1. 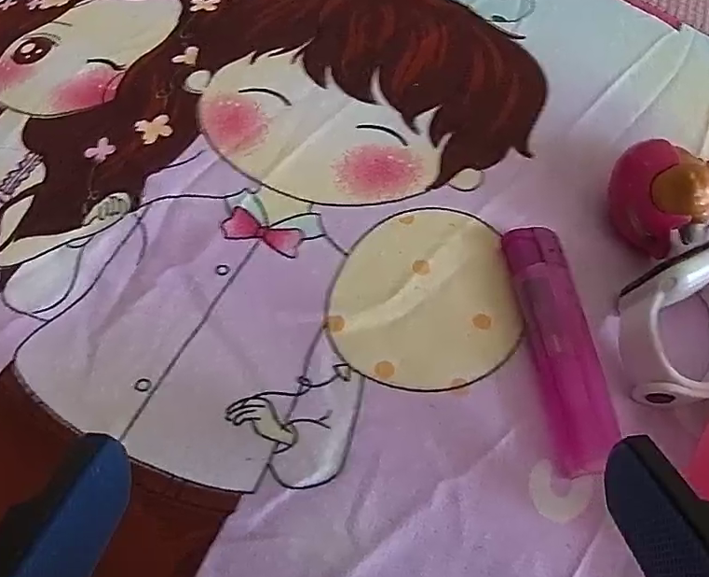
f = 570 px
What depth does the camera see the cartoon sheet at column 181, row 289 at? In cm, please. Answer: 16.6 centimeters.
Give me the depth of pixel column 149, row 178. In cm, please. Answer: 18.4 centimeters.
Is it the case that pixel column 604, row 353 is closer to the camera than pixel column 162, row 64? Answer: Yep.
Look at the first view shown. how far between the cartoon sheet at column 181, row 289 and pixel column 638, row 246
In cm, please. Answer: 15.2 centimeters.
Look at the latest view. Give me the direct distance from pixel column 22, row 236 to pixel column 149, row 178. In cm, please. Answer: 4.9 centimeters.
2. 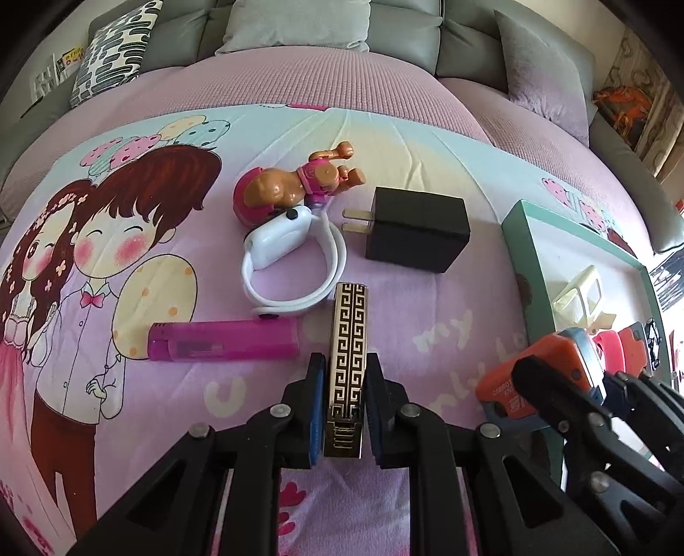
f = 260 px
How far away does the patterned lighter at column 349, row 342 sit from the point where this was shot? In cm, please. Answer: 11.1 centimeters.
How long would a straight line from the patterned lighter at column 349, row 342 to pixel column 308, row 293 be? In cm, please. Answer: 3.9 centimeters.
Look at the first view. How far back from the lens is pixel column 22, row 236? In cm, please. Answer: 16.8 centimeters.
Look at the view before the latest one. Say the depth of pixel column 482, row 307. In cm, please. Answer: 17.3 centimeters.
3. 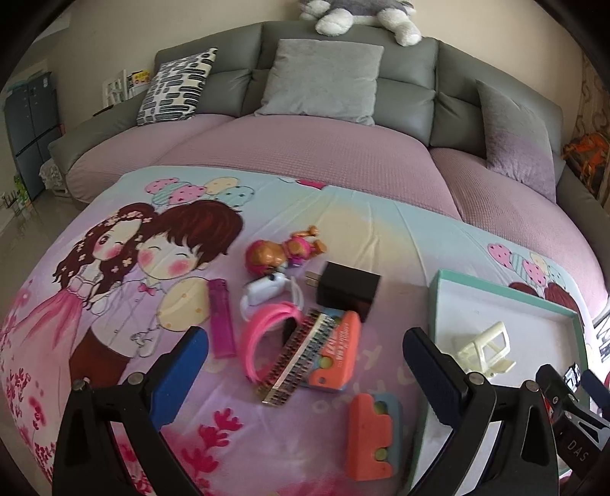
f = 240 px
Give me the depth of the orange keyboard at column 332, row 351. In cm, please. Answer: 17.0 centimeters.
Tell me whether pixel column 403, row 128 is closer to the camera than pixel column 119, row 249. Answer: Nope.
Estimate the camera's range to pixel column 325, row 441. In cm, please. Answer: 13.6 centimeters.
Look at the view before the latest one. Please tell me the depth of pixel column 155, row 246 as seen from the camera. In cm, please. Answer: 13.6 centimeters.
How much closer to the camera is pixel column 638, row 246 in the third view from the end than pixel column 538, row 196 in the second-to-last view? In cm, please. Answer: 3.2 centimeters.
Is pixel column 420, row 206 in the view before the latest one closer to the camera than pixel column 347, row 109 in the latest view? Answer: Yep.
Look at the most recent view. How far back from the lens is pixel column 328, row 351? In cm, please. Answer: 17.0 centimeters.
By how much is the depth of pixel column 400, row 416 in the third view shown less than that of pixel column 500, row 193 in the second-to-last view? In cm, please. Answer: 6.4 centimeters.
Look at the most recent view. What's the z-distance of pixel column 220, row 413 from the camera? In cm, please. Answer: 14.5 centimeters.
